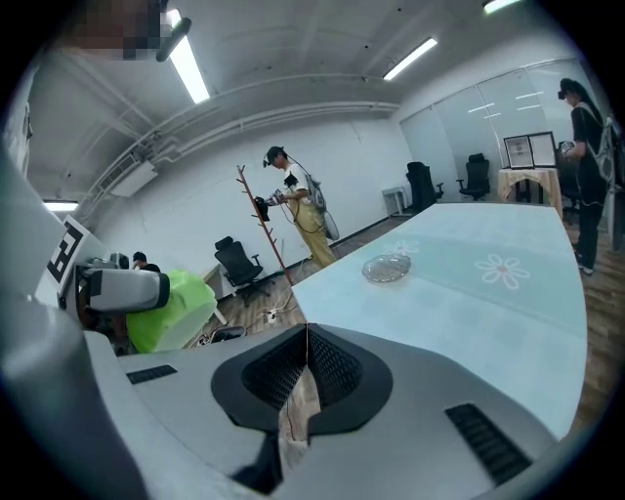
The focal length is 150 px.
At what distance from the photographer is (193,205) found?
241.2 cm

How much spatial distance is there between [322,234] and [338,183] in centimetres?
194.3

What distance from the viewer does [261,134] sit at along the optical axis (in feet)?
8.15

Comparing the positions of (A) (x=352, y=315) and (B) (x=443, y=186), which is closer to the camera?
(A) (x=352, y=315)

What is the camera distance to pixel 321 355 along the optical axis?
3.20 inches

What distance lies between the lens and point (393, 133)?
10.120ft

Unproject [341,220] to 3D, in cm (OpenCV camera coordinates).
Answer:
(65.8, -64.9, 324.1)

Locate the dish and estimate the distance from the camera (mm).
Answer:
[387,267], 466 mm

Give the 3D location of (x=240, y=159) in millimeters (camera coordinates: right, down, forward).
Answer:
(-1408, -1771, 2494)

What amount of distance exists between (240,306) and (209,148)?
3.12 metres

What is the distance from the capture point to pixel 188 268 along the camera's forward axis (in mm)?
2582

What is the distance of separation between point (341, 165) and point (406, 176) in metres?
1.43

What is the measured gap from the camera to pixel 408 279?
389 mm

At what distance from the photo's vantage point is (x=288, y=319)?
163.3 cm

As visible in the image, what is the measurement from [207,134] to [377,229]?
3914 mm

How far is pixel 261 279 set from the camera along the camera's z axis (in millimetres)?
2982

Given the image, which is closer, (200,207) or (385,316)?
(385,316)

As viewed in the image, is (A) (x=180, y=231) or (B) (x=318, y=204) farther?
(A) (x=180, y=231)
